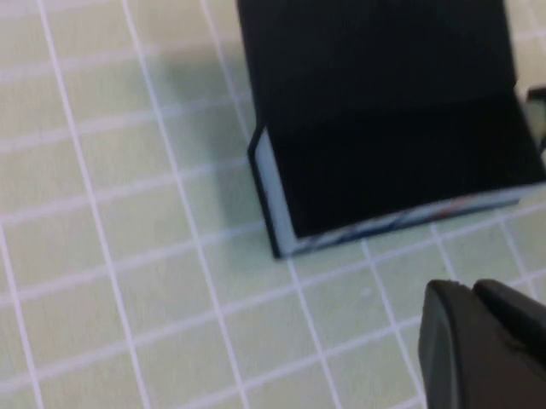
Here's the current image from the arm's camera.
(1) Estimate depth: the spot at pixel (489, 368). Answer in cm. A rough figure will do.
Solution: The depth is 7 cm.
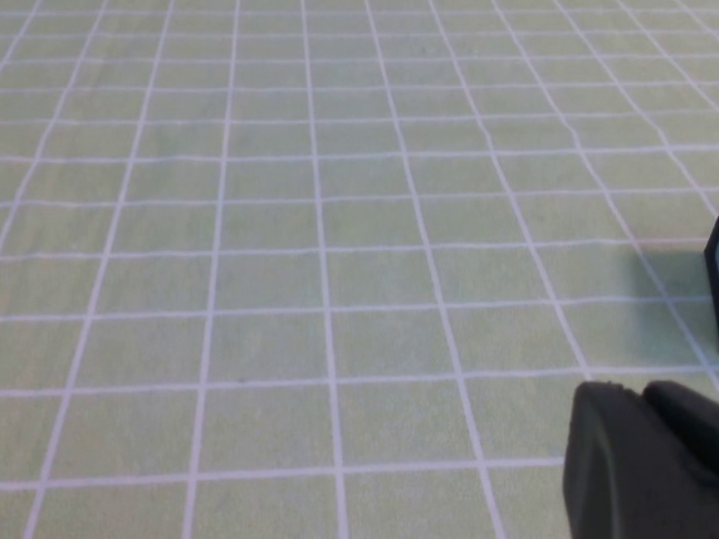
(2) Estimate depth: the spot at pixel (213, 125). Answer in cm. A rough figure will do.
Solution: The depth is 44 cm.
